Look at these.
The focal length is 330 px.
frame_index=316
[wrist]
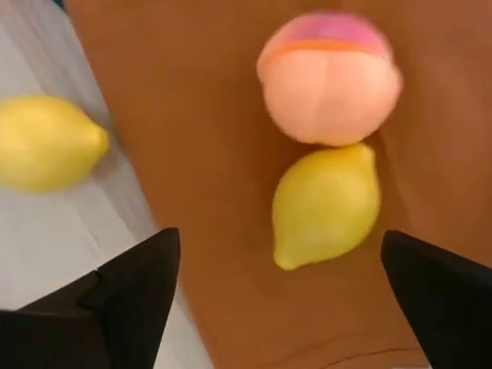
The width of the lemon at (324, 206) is 4.6 centimeters.
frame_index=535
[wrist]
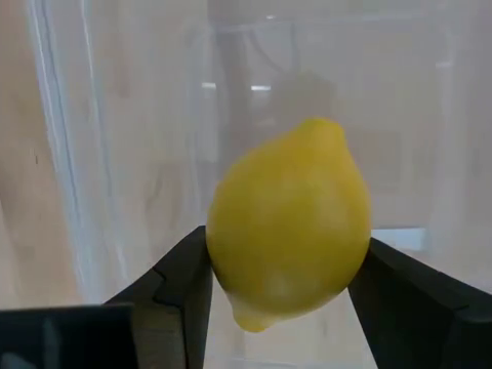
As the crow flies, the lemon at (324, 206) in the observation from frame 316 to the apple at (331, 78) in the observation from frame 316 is 4.9 centimeters.
